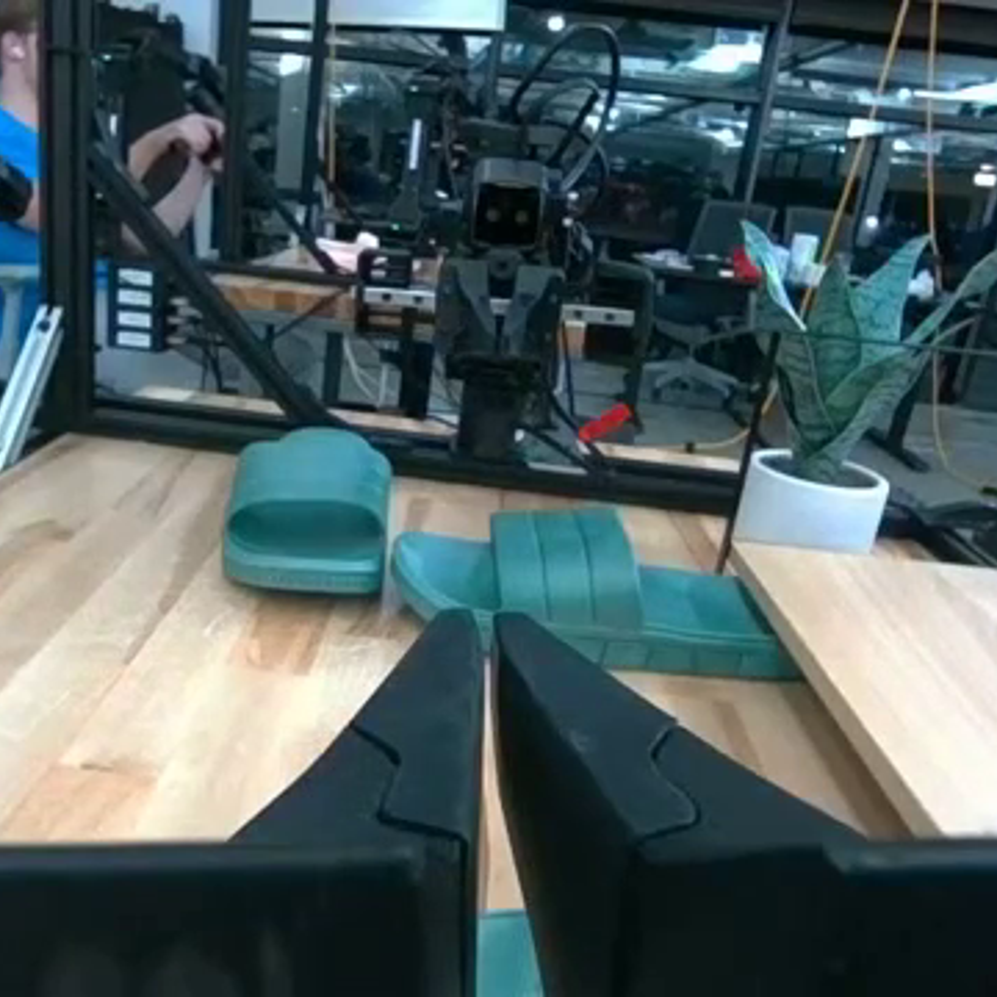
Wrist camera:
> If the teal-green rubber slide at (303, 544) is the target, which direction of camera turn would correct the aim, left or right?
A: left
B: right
A: left
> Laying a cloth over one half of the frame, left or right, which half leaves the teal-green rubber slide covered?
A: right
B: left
B: left
